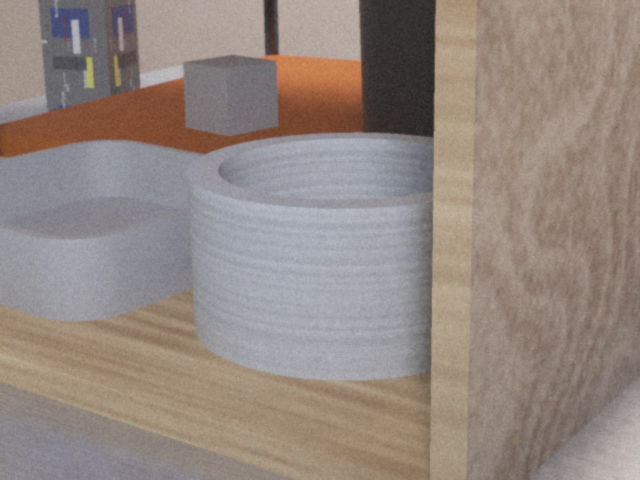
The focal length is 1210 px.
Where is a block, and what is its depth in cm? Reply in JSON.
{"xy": [230, 94], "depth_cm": 60.0}
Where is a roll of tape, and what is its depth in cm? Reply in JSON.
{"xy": [316, 254], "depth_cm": 31.5}
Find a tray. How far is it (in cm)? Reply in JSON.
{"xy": [90, 206], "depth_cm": 48.7}
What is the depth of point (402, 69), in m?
0.53
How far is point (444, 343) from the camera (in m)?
0.26
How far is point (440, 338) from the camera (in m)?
0.26
